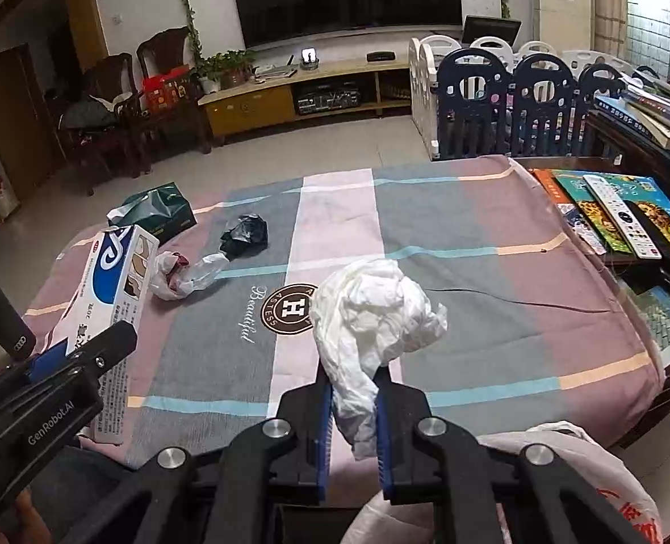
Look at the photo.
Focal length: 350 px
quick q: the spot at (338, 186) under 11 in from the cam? No.
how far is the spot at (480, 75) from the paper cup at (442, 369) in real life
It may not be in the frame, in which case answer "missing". missing
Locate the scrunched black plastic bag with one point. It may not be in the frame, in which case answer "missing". (245, 235)
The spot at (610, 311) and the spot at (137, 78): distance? 130.8 in.
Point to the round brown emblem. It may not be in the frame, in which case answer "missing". (292, 307)
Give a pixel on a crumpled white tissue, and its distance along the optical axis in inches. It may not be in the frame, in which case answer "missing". (372, 312), 4.5 in
